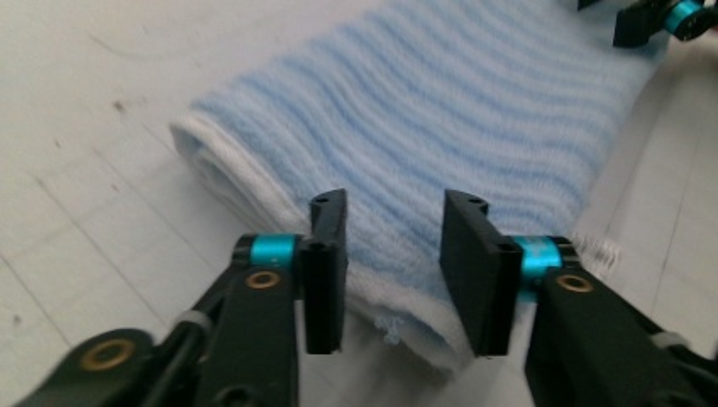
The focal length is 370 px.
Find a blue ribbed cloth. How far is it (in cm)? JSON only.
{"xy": [468, 95], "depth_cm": 17.4}
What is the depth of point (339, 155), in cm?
12.8
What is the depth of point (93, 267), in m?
0.111
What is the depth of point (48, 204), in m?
0.120
